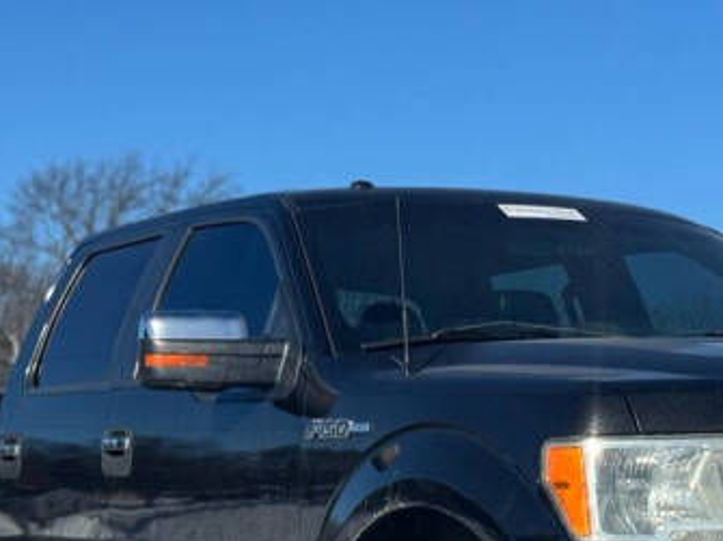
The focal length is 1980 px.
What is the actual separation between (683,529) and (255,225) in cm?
230

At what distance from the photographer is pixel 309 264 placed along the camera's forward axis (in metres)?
5.77

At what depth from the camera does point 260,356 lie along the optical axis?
5.44 meters

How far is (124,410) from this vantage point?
6213 millimetres

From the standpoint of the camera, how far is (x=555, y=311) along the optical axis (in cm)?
577

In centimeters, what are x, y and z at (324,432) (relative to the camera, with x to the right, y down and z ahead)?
(-10, 42, 517)

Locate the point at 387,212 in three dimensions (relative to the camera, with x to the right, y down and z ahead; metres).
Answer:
(0.08, -0.18, 6.02)

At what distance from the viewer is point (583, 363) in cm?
468

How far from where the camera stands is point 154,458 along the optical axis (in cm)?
593

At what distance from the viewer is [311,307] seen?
5607 mm

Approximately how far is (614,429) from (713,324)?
1768mm

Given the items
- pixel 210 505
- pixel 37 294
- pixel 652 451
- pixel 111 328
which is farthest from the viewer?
pixel 37 294

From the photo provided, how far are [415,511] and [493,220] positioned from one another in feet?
4.97

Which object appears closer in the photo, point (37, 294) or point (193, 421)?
point (193, 421)

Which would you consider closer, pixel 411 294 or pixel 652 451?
pixel 652 451

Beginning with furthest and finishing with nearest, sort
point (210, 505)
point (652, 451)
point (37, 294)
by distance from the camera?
point (37, 294) → point (210, 505) → point (652, 451)

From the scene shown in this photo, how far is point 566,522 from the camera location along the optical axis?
4232 mm

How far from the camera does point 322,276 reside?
18.8 ft

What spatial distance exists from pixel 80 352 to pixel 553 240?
5.88ft

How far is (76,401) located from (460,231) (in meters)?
1.48

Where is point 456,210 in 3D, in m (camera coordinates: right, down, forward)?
(0.29, -0.19, 6.09)

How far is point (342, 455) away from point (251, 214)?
4.30 ft

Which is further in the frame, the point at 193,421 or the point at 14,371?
the point at 14,371
